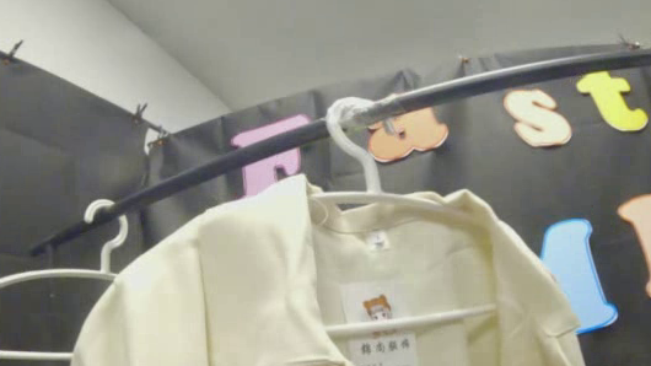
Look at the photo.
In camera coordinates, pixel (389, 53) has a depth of two hundred sixty-two centimetres.
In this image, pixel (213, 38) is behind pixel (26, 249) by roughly one hundred fifty-nine centimetres.
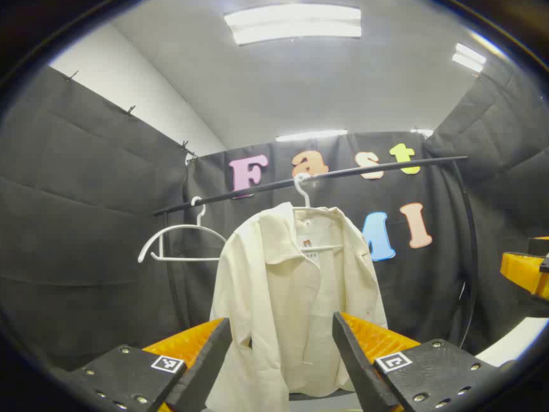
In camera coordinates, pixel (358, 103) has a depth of two hundred twenty-two centimetres.
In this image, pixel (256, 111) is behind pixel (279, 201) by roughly one hundred eighteen centimetres.
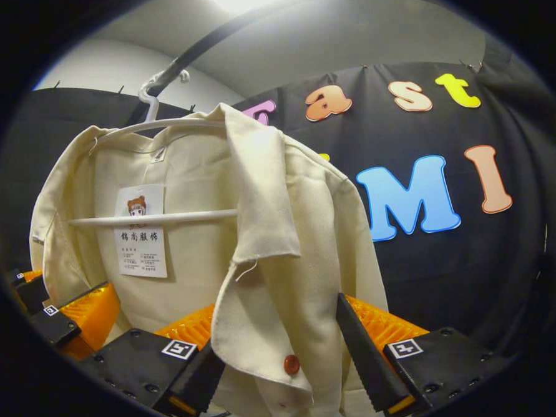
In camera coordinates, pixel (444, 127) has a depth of fifty-one centimetres.
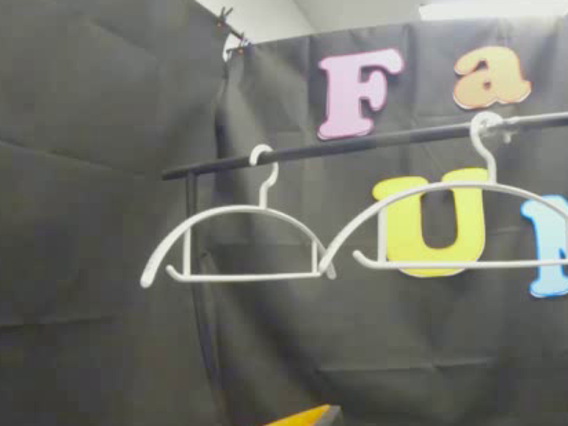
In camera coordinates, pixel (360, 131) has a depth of one hundred thirty-four centimetres.
